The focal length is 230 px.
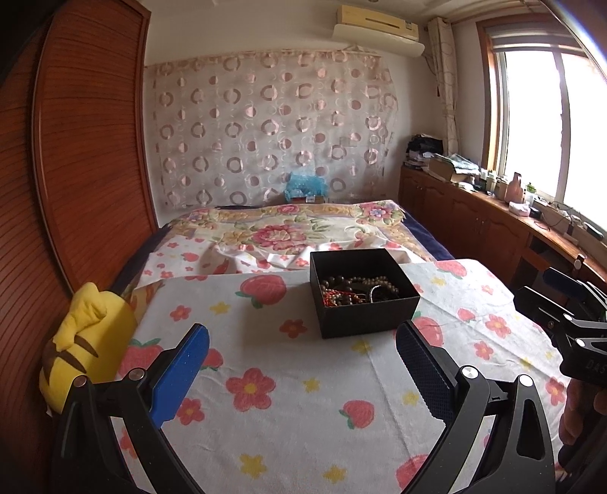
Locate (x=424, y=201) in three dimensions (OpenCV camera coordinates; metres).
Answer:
(1.083, -0.506, 1.837)

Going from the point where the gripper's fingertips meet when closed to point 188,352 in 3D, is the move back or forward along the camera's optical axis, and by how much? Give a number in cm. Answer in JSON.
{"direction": "back", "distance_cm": 4.3}

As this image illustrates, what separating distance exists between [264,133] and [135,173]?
124.0 cm

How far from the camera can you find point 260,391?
22.3 centimetres

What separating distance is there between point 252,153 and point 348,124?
0.91 meters

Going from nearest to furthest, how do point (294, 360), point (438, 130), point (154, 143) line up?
point (294, 360) < point (154, 143) < point (438, 130)

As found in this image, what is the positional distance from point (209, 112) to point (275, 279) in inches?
76.89

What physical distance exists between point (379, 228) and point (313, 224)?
37.5cm

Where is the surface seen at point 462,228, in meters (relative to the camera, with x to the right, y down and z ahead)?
(1.158, -0.217, 1.400)

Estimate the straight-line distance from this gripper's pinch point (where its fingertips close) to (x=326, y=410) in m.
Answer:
0.14

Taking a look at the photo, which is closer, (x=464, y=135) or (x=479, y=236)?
(x=479, y=236)

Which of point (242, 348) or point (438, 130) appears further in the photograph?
point (438, 130)

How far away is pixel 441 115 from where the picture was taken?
1654 millimetres

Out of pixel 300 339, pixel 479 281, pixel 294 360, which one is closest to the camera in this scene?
pixel 294 360

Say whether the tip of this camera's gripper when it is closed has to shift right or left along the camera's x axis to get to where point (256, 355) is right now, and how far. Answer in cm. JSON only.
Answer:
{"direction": "left", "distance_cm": 5.7}

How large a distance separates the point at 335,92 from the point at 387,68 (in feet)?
2.03

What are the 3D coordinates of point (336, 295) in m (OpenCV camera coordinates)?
(0.047, 0.053, 0.329)

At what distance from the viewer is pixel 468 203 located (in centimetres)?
130.8

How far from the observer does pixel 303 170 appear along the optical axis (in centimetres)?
206.1

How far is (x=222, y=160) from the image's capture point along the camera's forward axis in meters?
1.87

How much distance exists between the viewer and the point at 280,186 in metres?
2.10

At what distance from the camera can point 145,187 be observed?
1024mm

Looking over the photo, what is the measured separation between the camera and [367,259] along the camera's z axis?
0.37 metres

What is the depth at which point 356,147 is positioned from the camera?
77.10 inches

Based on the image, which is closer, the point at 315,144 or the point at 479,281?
the point at 479,281

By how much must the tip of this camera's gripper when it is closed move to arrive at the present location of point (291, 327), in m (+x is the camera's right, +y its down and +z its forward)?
(-0.015, 0.059, 0.176)

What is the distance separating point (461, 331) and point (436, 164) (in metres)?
1.81
